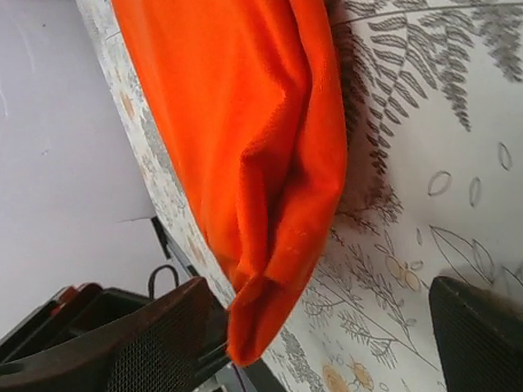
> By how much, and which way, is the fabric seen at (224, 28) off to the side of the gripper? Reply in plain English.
For the fingers to line up with the fabric seen at (224, 28), the hand should shift 34 mm to the left.
